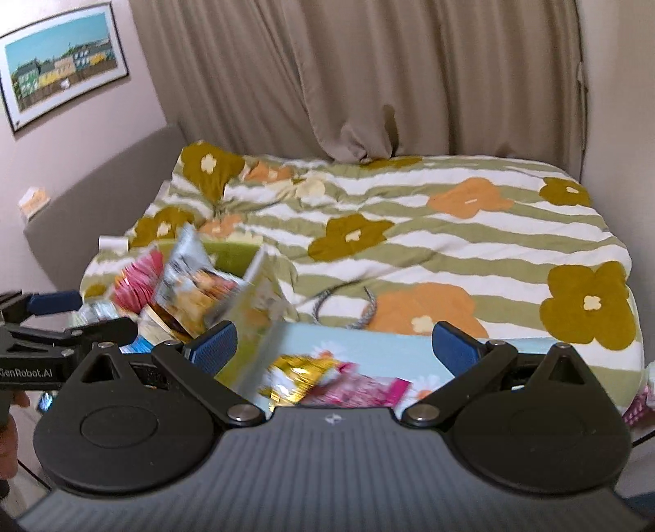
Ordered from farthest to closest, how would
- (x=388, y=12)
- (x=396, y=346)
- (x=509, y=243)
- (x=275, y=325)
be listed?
1. (x=388, y=12)
2. (x=509, y=243)
3. (x=275, y=325)
4. (x=396, y=346)

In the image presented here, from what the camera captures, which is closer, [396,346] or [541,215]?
[396,346]

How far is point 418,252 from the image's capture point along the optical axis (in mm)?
756

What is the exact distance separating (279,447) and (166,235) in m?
1.188

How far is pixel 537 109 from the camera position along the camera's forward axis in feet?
3.143

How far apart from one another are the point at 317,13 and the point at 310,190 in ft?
2.512

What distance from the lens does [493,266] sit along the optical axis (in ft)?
2.220

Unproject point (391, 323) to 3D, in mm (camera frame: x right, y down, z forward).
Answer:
(125, 145, 626)

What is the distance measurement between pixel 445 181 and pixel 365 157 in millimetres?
431

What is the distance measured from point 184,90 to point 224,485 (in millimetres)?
1809

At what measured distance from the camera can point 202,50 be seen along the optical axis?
3.953 ft

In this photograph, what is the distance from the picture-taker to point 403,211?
0.923 m

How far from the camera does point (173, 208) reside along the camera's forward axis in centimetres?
116.0

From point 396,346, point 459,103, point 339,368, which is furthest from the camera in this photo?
point 459,103

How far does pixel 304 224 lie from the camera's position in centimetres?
99.4

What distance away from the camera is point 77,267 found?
963 mm

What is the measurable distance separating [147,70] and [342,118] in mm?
1205

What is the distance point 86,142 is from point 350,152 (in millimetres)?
1269

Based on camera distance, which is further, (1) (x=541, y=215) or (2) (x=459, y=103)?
(2) (x=459, y=103)

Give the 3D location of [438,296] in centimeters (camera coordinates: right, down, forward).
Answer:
(23.7, 9.5, 65.2)

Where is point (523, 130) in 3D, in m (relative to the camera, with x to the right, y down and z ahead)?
(0.817, -0.528, 1.039)

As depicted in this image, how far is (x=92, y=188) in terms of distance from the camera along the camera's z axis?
1024mm

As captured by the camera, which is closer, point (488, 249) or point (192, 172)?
point (488, 249)
